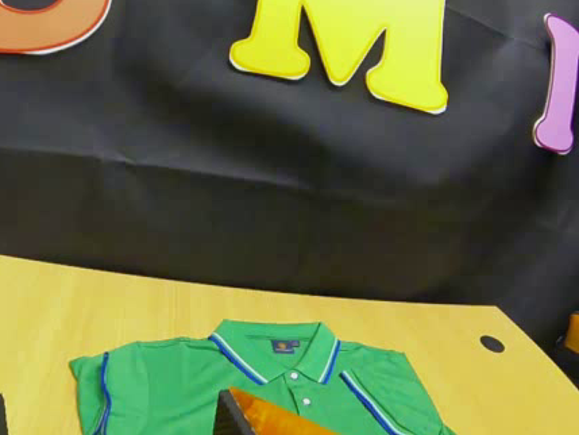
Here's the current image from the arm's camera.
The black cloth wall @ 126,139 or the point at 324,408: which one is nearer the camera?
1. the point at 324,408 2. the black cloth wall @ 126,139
1
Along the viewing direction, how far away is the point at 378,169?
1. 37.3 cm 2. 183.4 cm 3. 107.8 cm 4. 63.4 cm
4
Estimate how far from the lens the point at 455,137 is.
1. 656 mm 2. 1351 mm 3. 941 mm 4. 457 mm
1
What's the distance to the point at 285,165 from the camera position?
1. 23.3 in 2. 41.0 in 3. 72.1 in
1
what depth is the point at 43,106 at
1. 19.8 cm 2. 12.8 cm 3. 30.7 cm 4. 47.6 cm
4
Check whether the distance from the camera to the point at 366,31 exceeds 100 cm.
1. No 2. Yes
1
